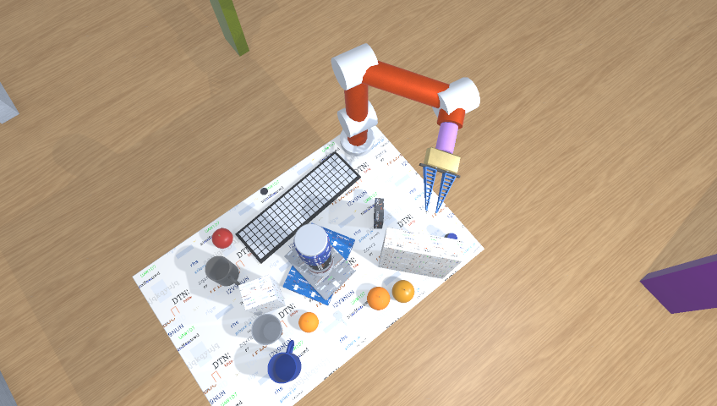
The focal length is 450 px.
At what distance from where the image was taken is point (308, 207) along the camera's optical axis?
1.47m

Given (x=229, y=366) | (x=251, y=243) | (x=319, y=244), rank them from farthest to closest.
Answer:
(x=251, y=243) → (x=229, y=366) → (x=319, y=244)

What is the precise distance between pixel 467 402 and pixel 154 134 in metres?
2.11

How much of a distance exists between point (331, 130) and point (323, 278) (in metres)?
1.26

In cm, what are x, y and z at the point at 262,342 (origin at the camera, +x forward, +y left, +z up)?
(127.6, 27.3, -39.6)

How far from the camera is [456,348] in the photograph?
6.920 feet

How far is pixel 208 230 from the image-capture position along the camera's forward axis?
4.786 feet

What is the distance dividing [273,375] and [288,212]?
498 mm

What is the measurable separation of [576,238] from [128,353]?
7.383 feet

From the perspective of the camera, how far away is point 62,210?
231.6cm

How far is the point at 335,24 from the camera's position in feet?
8.88

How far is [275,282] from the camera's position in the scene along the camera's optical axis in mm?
1321

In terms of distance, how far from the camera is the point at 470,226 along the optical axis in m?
2.30

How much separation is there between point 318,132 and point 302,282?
125.5 centimetres

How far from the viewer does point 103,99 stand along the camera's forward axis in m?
2.53

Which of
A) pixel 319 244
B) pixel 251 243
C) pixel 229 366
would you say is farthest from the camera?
pixel 251 243

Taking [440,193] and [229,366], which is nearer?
[440,193]

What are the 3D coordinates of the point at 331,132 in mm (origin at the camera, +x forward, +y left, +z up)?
(2472, 152, 389)

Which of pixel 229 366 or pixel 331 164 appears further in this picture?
pixel 331 164

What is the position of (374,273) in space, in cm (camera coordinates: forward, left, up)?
(141.7, -5.2, -22.3)

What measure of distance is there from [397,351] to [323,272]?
0.95 metres

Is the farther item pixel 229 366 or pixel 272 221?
pixel 272 221

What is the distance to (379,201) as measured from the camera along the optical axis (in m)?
1.40
